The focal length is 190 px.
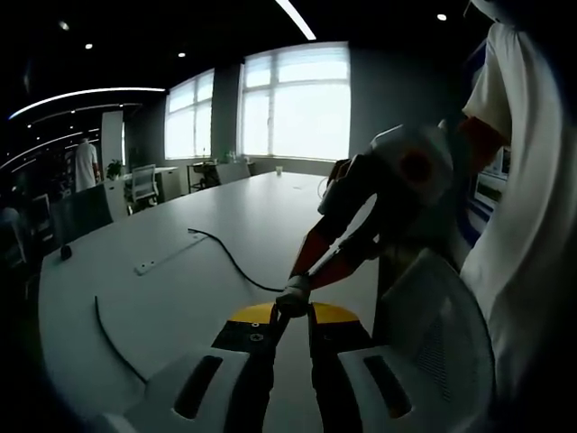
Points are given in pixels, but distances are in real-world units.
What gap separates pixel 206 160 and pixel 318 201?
3.03 meters

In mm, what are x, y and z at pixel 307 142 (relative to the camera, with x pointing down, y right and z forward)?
(-1055, 217, 2517)

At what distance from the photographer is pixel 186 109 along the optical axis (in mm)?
3252

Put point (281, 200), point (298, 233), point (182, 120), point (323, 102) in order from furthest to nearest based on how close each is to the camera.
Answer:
point (182, 120)
point (323, 102)
point (281, 200)
point (298, 233)

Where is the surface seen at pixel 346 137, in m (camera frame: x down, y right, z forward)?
(-1.051, 0.713, 2.280)

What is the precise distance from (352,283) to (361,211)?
597 mm

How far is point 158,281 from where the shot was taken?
1.261 ft

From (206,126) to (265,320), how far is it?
393.9 cm

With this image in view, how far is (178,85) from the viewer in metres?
3.16

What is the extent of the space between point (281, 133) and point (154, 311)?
274.9 cm

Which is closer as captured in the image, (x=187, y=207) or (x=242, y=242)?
(x=242, y=242)

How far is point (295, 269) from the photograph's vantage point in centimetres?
15.2

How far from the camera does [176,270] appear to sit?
0.44 meters

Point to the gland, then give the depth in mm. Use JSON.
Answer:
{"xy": [293, 292], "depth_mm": 124}

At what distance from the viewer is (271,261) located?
0.53 m

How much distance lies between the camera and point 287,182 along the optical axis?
1626 mm

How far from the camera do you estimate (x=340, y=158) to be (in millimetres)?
2405

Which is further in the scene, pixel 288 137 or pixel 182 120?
pixel 182 120
